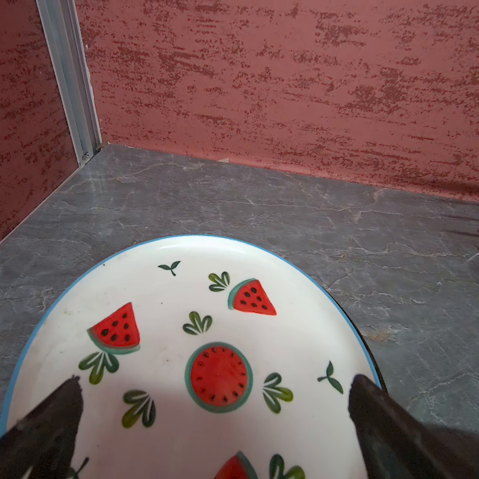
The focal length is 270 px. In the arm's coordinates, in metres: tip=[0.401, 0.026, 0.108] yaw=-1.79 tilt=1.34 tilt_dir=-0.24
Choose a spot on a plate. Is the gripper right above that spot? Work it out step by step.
Plate: pixel (214, 351)
Spot straight below the gripper: (203, 452)
Error right in the picture ≈ 0.006 m
Error up in the picture ≈ 0.052 m
Picture right, in the arm's axes = (cos(yaw), sin(yaw)) = (cos(-1.79), sin(-1.79)) = (-0.217, -0.976)
Picture up, in the arm's axes = (-sin(yaw), cos(yaw)) = (0.976, -0.217)
Move = error right × picture right + error up × picture up = 0.006 × (-0.217, -0.976) + 0.052 × (0.976, -0.217) = (0.049, -0.017) m
Target = tip + move = (0.401, 0.026) + (0.049, -0.017) = (0.450, 0.009) m
Length of the move = √(0.049² + (-0.017)²) = 0.052 m
Lined up (within 0.02 m)? 0.052 ≥ 0.02, so no
